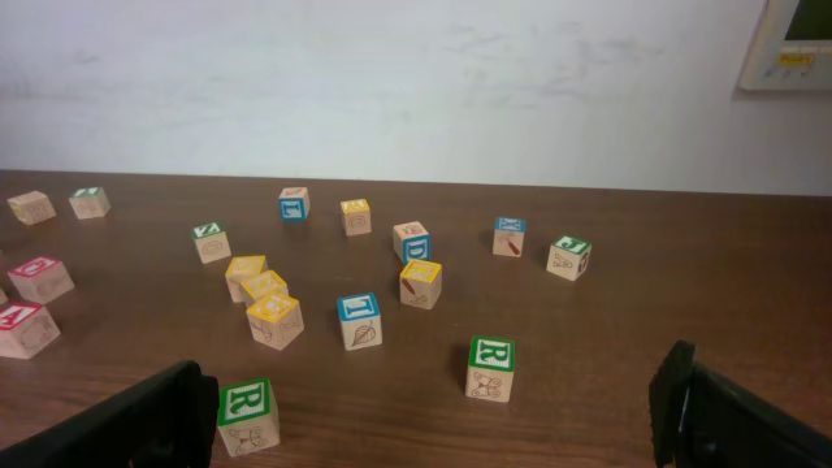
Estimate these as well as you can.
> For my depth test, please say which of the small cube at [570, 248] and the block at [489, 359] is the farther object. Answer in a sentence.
Between the small cube at [570, 248] and the block at [489, 359], the object deeper in the scene is the small cube.
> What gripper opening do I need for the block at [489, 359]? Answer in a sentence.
From the image, the width of the block at [489, 359] is estimated at 3.0 cm.
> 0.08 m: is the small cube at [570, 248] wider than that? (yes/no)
No.
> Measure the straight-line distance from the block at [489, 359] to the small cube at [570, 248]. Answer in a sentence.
The 3D distance between the block at [489, 359] and the small cube at [570, 248] comes to 17.8 cm.
